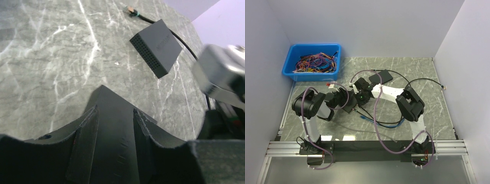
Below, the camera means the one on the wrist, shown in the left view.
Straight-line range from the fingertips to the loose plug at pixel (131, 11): 295 mm.
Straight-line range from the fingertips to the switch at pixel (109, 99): 35 mm.
